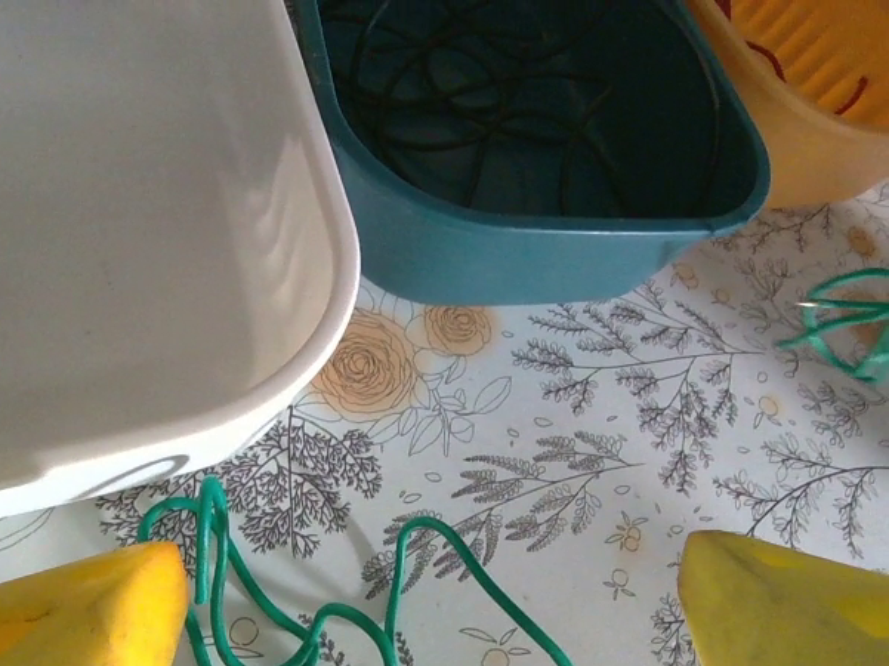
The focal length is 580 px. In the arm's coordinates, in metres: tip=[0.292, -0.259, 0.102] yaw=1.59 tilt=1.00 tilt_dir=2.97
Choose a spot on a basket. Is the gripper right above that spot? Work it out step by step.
Basket: at (815, 133)
Where the gripper would land: (351, 619)
Gap right in the picture ≈ 0.170 m
Gap up in the picture ≈ 0.175 m
Picture right, in the arm's axes = (cos(yaw), sin(yaw)) = (cos(1.59), sin(1.59)) = (-0.019, 1.000)
Picture up, in the arm's axes = (-sin(yaw), cos(yaw)) = (-1.000, -0.019)
Move = gap right × picture right + gap up × picture up = 0.170 × (-0.019, 1.000) + 0.175 × (-1.000, -0.019) = (-0.178, 0.167) m
Goal = tip + move = (0.292, -0.259) + (-0.178, 0.167) = (0.114, -0.092) m
Length of the move = √((-0.178)² + 0.167²) = 0.244 m
Lined up (within 0.02 m)? 0.244 ≥ 0.02, so no
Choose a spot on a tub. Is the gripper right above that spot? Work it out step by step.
Tub: at (120, 222)
Where the gripper would land: (351, 619)
Gap right in the picture ≈ -0.089 m
Gap up in the picture ≈ 0.125 m
Picture right, in the arm's axes = (cos(yaw), sin(yaw)) = (cos(1.59), sin(1.59)) = (-0.019, 1.000)
Picture up, in the arm's axes = (-sin(yaw), cos(yaw)) = (-1.000, -0.019)
Move = gap right × picture right + gap up × picture up = -0.089 × (-0.019, 1.000) + 0.125 × (-1.000, -0.019) = (-0.123, -0.091) m
Goal = tip + move = (0.292, -0.259) + (-0.123, -0.091) = (0.169, -0.350) m
Length of the move = √((-0.123)² + (-0.091)²) = 0.153 m
Lined up (within 0.02 m)? 0.153 ≥ 0.02, so no
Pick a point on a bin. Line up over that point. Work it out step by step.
Bin: at (534, 259)
Where the gripper would land: (351, 619)
Gap right in the picture ≈ 0.045 m
Gap up in the picture ≈ 0.098 m
Picture right, in the arm's axes = (cos(yaw), sin(yaw)) = (cos(1.59), sin(1.59)) = (-0.019, 1.000)
Picture up, in the arm's axes = (-sin(yaw), cos(yaw)) = (-1.000, -0.019)
Move = gap right × picture right + gap up × picture up = 0.045 × (-0.019, 1.000) + 0.098 × (-1.000, -0.019) = (-0.099, 0.043) m
Goal = tip + move = (0.292, -0.259) + (-0.099, 0.043) = (0.193, -0.216) m
Length of the move = √((-0.099)² + 0.043²) = 0.108 m
Lined up already (within 0.02 m)? 0.108 ≥ 0.02, so no
